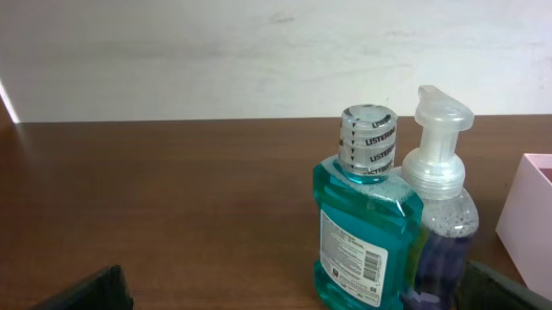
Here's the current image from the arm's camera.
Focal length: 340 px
Distance of the point at (120, 224) from camera < 19 centimeters? no
Distance of the point at (416, 243) from camera < 17 centimeters? no
Distance of the point at (289, 29) from camera < 100 centimeters? yes
Distance of the point at (503, 5) from camera < 70 centimeters? yes
Distance of the point at (64, 191) from camera < 30 centimeters? no
Distance of the point at (176, 125) from camera < 30 centimeters? no
